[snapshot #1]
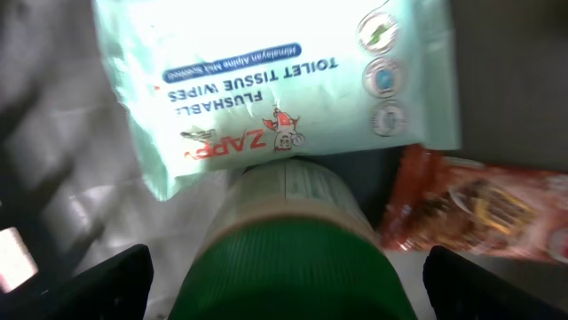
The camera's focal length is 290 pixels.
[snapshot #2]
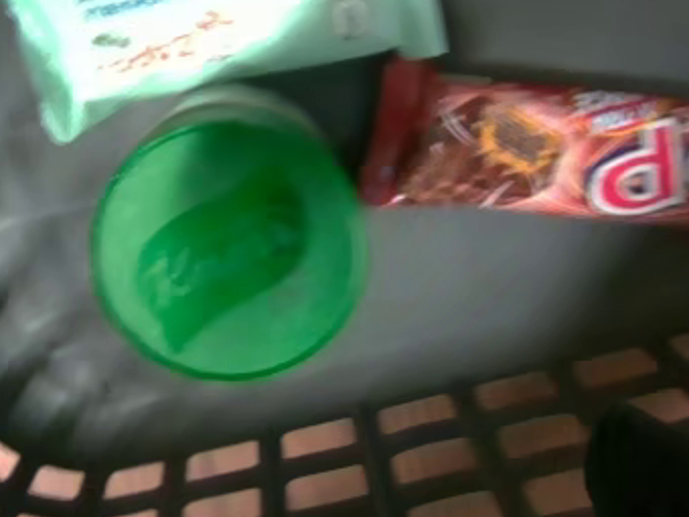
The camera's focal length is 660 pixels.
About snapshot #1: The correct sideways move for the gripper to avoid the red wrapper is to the left.
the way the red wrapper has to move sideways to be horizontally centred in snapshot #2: left.
